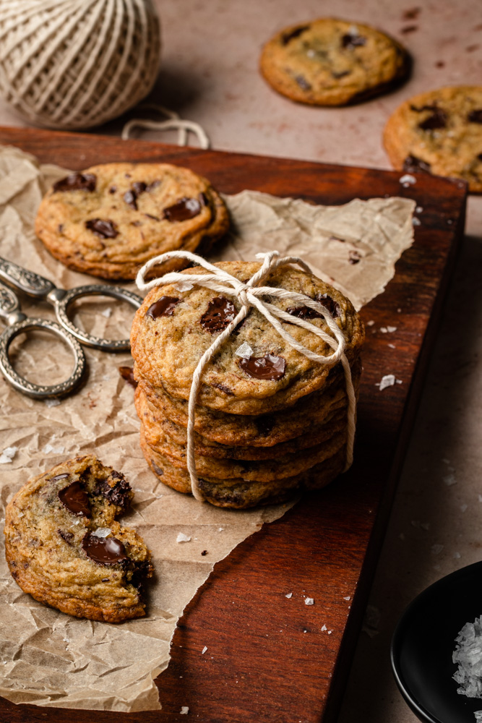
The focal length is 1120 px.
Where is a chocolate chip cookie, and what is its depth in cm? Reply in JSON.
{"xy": [230, 367], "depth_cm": 34.9}
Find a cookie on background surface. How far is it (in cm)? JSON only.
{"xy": [128, 217], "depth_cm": 45.9}
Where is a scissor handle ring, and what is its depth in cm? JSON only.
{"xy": [95, 292], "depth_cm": 44.0}
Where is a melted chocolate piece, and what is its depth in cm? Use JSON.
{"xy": [312, 311], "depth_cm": 36.3}
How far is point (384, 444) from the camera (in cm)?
40.0
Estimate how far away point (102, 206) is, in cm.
46.6
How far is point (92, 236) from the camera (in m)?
0.452
